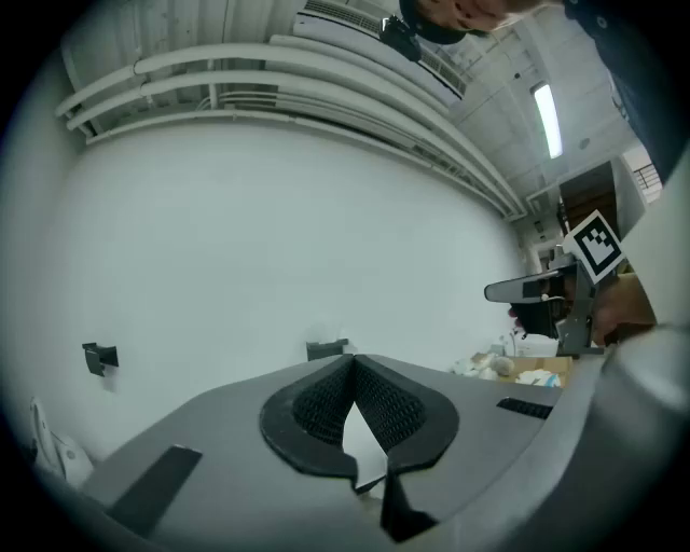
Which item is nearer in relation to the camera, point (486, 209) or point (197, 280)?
point (197, 280)

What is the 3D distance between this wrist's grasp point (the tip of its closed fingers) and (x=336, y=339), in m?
0.670

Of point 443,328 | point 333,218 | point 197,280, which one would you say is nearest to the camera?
point 197,280

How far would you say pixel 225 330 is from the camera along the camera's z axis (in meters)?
0.549

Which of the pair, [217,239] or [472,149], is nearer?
[217,239]

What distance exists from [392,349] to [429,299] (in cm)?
45.2

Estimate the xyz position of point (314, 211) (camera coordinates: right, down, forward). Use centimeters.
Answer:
(-17.7, -34.3, 83.7)

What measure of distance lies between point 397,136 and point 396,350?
5.539 feet

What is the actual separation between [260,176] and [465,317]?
71.09 inches

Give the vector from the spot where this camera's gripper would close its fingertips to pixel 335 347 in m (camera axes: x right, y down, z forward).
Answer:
(-0.055, 0.255, 0.545)

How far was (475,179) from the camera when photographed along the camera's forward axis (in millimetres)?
1579

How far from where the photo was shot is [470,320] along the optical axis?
1233 mm

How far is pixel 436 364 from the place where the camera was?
37.30 inches

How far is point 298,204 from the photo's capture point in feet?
2.648

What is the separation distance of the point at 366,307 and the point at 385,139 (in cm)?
144.8

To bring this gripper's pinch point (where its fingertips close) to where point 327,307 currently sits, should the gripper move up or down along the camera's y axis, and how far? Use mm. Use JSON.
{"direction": "down", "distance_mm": 100}

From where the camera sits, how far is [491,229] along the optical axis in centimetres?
207.2

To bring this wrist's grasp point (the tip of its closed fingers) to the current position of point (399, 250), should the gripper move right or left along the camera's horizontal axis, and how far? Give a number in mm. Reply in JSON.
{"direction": "right", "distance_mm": 334}

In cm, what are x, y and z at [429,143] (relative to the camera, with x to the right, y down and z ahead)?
(76.9, -122.6, 117.5)

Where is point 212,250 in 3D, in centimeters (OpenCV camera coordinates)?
(-58.4, -10.7, 58.8)

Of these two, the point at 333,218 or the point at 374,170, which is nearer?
the point at 333,218

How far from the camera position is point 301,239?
2.530ft

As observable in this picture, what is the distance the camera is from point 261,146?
30.91 inches

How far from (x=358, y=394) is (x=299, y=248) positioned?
732 millimetres

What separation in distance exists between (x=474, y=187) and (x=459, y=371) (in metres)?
2.257

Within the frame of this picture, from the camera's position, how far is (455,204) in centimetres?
161.8

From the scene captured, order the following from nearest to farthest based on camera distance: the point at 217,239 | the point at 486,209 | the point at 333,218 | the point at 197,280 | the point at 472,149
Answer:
the point at 197,280 → the point at 217,239 → the point at 333,218 → the point at 472,149 → the point at 486,209
